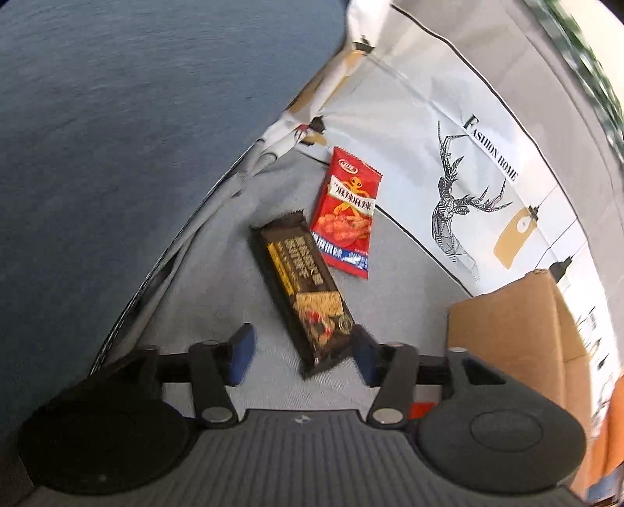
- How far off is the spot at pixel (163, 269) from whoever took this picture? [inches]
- ~6.4 inches
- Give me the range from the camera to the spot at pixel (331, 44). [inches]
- ~8.2 inches
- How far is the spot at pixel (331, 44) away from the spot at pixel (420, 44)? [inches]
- ~7.1 inches
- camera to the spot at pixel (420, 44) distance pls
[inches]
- ~11.2 inches
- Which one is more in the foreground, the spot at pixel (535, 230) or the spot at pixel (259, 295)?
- the spot at pixel (259, 295)
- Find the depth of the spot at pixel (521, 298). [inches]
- ~8.8 inches
